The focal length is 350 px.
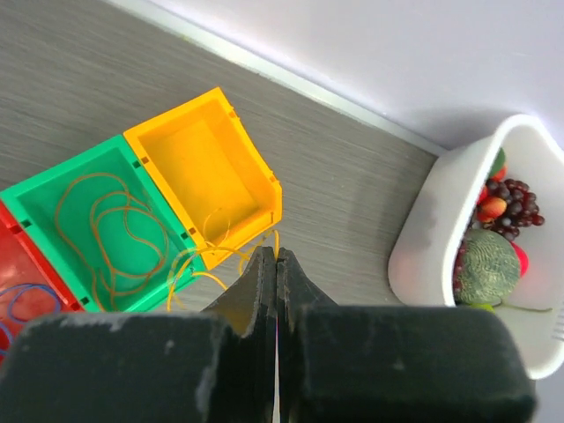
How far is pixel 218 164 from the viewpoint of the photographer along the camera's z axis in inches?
18.40

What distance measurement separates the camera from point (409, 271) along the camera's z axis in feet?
1.651

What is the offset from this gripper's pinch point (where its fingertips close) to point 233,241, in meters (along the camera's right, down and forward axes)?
(-0.058, 0.016, 0.278)

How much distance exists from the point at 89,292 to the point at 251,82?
0.342m

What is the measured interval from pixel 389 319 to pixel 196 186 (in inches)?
17.35

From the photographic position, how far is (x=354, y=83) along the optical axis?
21.04 inches

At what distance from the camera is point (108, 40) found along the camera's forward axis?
0.425m

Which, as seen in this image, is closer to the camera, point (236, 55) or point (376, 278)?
point (236, 55)

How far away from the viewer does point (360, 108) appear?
57.6 centimetres

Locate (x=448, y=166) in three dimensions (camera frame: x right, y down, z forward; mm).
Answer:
(268, -77, 558)

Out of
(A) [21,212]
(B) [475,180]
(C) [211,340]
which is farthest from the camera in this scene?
(B) [475,180]

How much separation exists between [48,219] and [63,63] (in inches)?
7.31

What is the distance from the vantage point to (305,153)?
0.523 meters

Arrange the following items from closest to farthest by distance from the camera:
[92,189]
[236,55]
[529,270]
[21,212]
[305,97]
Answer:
[21,212]
[92,189]
[236,55]
[305,97]
[529,270]

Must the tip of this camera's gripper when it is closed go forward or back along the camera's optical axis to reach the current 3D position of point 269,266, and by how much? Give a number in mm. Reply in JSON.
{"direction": "back", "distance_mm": 32}

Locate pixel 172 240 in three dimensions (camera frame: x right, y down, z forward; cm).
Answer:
(-13.8, 3.3, 43.1)

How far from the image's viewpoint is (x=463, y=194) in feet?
1.513

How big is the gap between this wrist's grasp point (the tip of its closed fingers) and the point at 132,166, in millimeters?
263

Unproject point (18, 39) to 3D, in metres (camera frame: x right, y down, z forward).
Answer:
(-0.299, -0.197, 0.388)

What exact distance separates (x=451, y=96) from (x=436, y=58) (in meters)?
0.091

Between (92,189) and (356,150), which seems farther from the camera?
(356,150)

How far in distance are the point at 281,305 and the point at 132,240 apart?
0.377m

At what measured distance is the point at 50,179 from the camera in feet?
1.069

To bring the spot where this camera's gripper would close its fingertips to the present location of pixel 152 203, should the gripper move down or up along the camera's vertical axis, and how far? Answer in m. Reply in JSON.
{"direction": "up", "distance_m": 0.029}

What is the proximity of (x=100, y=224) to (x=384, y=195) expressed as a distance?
0.423 metres

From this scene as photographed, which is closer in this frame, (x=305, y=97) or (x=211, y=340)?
(x=211, y=340)

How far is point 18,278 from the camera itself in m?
0.371
